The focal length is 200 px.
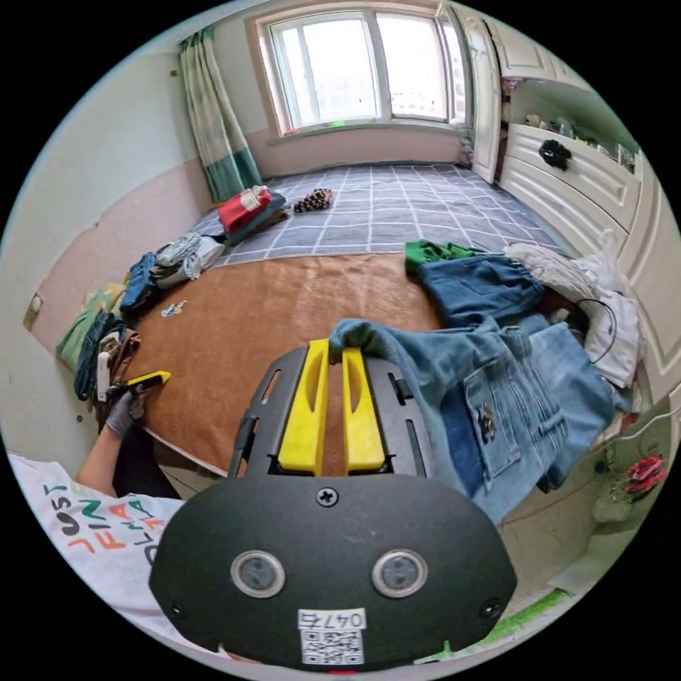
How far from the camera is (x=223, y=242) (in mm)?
1109

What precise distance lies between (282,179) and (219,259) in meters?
1.93

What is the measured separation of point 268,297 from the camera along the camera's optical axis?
2.547 feet

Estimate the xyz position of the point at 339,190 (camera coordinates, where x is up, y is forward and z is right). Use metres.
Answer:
(1.363, 1.423, -0.036)

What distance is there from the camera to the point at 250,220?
3.399ft

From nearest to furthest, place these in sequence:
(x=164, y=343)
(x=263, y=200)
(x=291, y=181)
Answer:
(x=164, y=343) < (x=263, y=200) < (x=291, y=181)

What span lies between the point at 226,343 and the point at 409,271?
745 millimetres

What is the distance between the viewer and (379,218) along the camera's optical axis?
103.0 centimetres

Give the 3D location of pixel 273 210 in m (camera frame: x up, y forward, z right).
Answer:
(0.903, 1.087, -0.459)

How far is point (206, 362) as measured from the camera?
63.7 centimetres

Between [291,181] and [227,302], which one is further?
[291,181]

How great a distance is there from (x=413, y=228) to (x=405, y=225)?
54 mm

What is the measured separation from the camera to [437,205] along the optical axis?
107.6 cm

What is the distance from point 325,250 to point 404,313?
529 mm

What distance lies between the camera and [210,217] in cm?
180.8

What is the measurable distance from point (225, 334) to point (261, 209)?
0.89 m

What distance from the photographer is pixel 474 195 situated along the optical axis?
1.16 meters

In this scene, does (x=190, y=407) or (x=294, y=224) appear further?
(x=294, y=224)

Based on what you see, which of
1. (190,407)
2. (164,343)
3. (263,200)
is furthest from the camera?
(263,200)

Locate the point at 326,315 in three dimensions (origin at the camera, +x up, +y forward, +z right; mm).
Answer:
(116, 691, -59)

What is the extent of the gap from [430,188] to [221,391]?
6.528 ft

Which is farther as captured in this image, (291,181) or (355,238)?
(291,181)

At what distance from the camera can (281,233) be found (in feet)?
3.52
